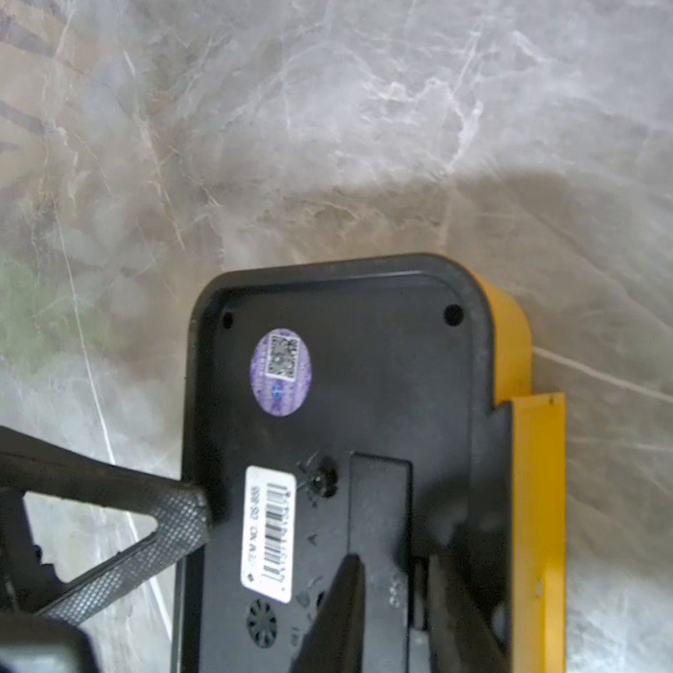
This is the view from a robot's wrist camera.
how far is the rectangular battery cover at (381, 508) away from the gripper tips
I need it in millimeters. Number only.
14
